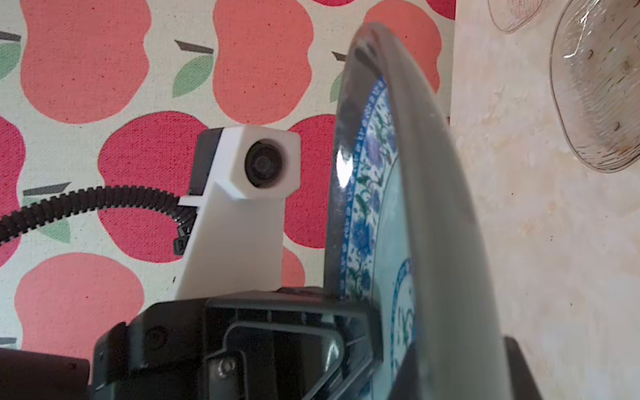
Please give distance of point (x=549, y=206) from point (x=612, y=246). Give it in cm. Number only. 9.1
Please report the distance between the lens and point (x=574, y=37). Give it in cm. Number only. 35.4
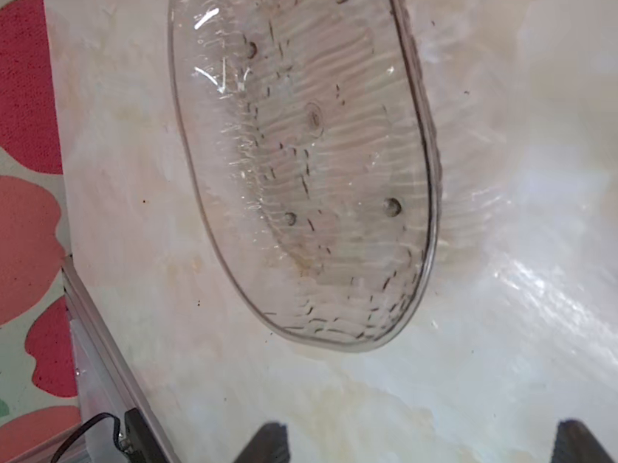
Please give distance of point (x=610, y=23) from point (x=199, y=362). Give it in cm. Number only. 31.7
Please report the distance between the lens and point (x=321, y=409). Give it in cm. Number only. 23.7
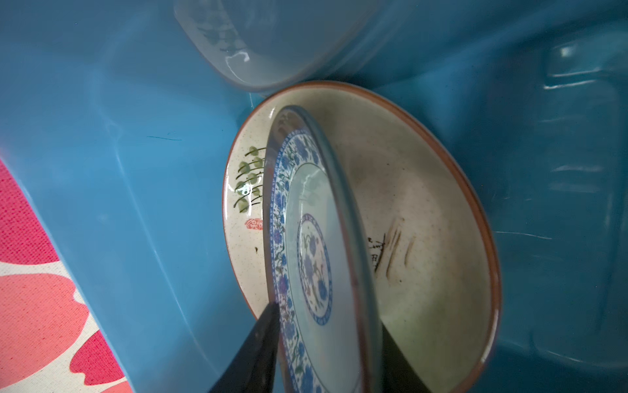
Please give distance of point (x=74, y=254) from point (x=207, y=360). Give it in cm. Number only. 13.7
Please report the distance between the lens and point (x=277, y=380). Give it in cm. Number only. 14.0
